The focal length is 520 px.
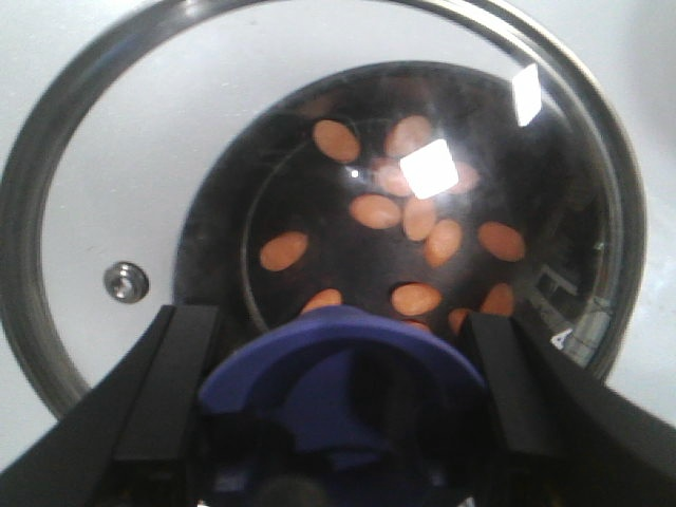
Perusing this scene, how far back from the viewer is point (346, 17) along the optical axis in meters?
0.263

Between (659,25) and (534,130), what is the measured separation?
0.415 feet

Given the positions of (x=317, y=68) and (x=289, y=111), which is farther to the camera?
(x=317, y=68)

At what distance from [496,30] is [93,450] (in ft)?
0.641

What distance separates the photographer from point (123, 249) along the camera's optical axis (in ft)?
0.909

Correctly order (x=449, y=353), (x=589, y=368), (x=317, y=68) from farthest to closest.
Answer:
1. (x=317, y=68)
2. (x=589, y=368)
3. (x=449, y=353)

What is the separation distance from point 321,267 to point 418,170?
2.68 inches

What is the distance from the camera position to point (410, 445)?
9.5 centimetres

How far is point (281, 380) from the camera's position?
91mm

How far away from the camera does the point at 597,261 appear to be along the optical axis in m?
0.202

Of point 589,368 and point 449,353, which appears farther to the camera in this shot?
point 589,368

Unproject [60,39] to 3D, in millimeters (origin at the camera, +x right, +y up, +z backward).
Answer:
(-140, 96, -263)

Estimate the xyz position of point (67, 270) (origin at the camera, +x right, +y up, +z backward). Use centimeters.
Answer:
(-14.4, -2.2, -27.8)

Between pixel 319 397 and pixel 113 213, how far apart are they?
0.710 ft

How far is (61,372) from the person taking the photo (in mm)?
179

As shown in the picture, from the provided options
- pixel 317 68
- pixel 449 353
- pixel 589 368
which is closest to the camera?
pixel 449 353

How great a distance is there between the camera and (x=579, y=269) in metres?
0.206

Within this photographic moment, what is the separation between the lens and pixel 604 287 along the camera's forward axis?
20.1 centimetres

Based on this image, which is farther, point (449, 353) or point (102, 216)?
point (102, 216)

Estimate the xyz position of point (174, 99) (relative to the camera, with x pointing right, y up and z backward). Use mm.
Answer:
(-84, 67, -268)

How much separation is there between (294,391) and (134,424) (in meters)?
0.028

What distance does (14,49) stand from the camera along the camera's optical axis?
0.865ft

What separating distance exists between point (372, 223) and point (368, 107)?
0.055 metres
